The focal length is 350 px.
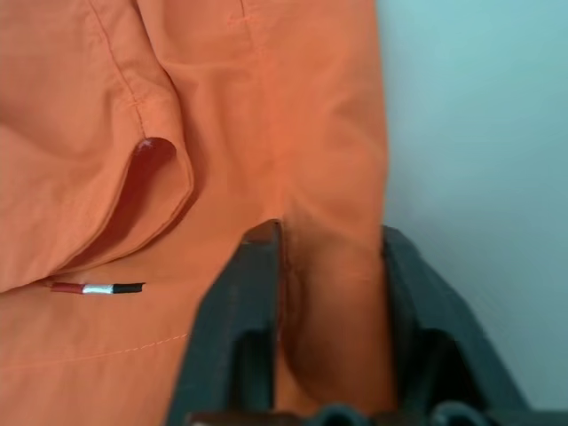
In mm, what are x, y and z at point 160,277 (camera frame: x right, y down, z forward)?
(-38, 21, 109)

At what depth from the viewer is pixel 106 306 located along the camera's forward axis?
11.1 cm

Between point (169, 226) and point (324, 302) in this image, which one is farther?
point (169, 226)

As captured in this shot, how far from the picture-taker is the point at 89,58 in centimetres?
13.9

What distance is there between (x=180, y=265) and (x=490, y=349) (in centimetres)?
8.4

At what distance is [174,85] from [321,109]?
59mm

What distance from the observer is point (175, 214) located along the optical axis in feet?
0.364

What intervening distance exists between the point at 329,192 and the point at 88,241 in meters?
0.077

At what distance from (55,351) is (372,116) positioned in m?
0.122

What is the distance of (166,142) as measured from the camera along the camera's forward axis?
4.60 inches

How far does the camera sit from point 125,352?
104 millimetres

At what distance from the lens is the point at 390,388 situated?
0.071 m

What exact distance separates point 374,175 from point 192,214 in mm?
58

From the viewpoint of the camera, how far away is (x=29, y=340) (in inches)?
4.41

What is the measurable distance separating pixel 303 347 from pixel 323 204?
0.113 feet

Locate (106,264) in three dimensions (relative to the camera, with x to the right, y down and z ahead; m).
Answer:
(-0.058, 0.018, 0.115)

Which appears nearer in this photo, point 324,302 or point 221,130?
point 324,302

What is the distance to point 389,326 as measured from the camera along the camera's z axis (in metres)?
0.073

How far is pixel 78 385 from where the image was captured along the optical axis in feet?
0.344

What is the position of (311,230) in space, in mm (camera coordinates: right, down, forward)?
(7, 5, 87)

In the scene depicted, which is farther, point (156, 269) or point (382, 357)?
point (156, 269)
